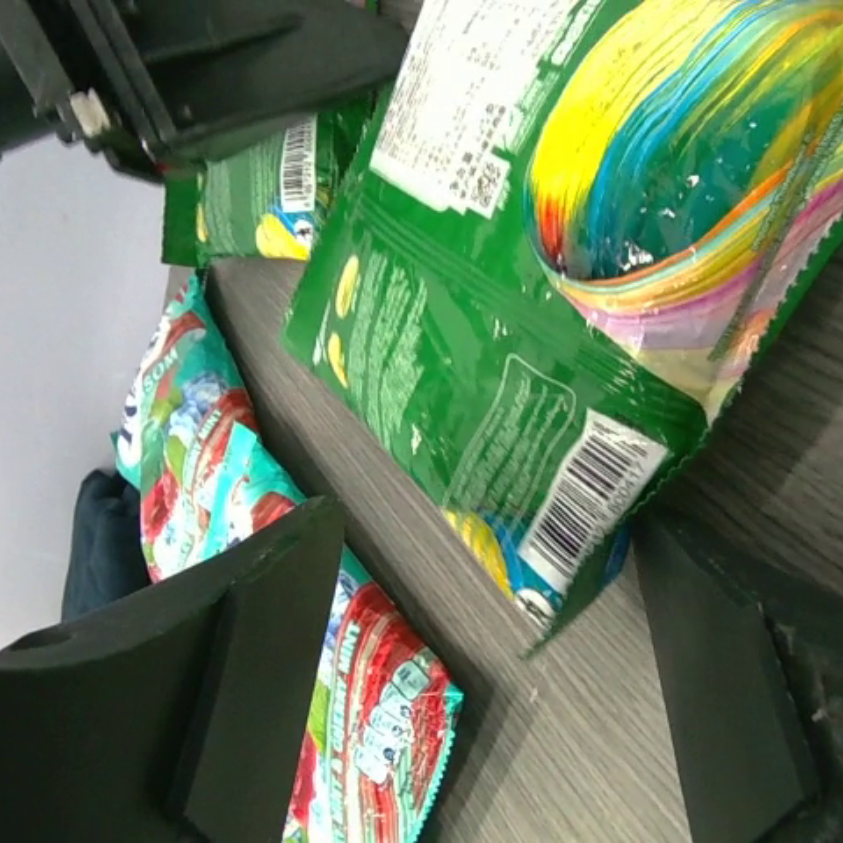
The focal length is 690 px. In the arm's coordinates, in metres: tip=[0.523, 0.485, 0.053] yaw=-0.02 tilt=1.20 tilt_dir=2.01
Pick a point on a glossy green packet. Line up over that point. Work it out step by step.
Glossy green packet: pixel (518, 417)
Spot straight below the gripper: (494, 512)
Offset right in the image ≈ 0.009 m
Offset up in the image ≈ 0.020 m
Image right, in the arm's axes = (cos(yaw), sin(yaw)) = (cos(-0.02), sin(-0.02)) = (1.000, -0.020)
Image up, in the arm's axes = (-sin(yaw), cos(yaw)) = (0.020, 1.000)
Move = offset right × image right + offset up × image up = 0.009 × (1.000, -0.020) + 0.020 × (0.020, 1.000) = (0.009, 0.020) m
Goal = tip + move = (0.523, 0.485) + (0.009, 0.020) = (0.532, 0.505) m
Length of the move = √(0.009² + 0.020²) = 0.022 m
Lined up before moving (within 0.02 m)? 0.022 ≥ 0.02, so no
